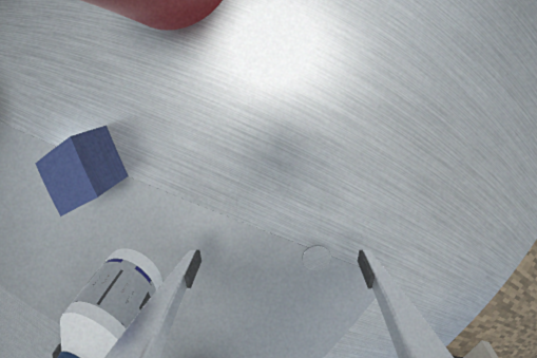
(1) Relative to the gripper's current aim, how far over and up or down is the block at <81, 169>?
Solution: Left by 11.8cm, up by 5.5cm.
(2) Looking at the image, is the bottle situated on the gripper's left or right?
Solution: Left.
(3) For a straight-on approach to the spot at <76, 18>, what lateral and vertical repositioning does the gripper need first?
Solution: Left by 14.8cm, up by 16.4cm.
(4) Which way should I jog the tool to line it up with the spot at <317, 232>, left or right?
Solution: Right.
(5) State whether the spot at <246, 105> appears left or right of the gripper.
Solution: Left.
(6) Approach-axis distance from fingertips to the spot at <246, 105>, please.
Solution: 4.4cm.
